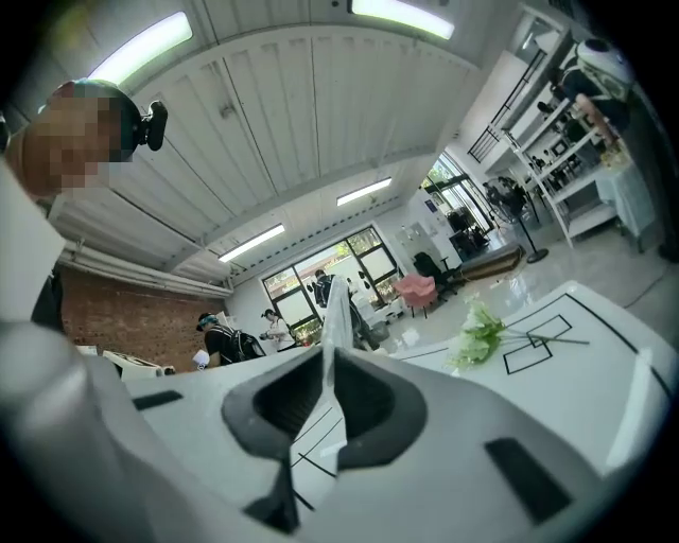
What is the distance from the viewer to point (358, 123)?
5.420 ft

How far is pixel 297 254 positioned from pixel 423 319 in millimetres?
3244

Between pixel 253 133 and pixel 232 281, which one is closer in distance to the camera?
pixel 253 133

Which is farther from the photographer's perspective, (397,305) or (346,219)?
(346,219)

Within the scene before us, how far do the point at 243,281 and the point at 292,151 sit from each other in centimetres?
334.9

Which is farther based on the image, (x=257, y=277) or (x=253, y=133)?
(x=257, y=277)

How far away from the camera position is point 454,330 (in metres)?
1.68

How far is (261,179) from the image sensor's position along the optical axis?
1.84m

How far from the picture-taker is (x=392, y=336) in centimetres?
274.2

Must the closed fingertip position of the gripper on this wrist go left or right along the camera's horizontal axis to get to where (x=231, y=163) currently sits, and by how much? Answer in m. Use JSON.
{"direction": "left", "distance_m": 1.114}

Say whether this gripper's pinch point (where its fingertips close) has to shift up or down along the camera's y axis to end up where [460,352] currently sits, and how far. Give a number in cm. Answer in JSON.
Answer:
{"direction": "down", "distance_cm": 13.6}

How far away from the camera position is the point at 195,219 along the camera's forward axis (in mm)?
1732

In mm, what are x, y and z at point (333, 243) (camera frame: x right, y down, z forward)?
(4, -705, 4241)

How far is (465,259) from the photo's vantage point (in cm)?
344.0

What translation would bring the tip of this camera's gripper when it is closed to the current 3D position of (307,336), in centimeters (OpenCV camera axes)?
(-65.9, 164.5, 375.9)

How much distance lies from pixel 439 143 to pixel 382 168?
56.96 inches

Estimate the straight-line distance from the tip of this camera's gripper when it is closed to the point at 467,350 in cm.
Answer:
37.3

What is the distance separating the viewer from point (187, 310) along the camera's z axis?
2326mm

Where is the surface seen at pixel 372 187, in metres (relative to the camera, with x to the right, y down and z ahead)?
(0.701, -1.470, 2.628)

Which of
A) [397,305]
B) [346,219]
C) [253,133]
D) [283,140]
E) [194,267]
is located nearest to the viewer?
[253,133]

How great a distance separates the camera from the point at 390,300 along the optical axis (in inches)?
155.80

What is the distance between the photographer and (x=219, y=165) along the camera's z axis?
1.34 metres

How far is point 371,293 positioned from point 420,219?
2.58 metres

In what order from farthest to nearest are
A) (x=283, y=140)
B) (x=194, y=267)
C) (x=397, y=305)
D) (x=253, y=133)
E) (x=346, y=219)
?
(x=346, y=219) > (x=397, y=305) > (x=194, y=267) > (x=283, y=140) > (x=253, y=133)

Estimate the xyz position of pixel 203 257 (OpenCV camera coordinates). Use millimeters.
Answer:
(-2379, -230, 2464)

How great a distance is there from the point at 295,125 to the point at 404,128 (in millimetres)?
1834

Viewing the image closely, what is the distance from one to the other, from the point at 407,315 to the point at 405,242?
5.672 feet
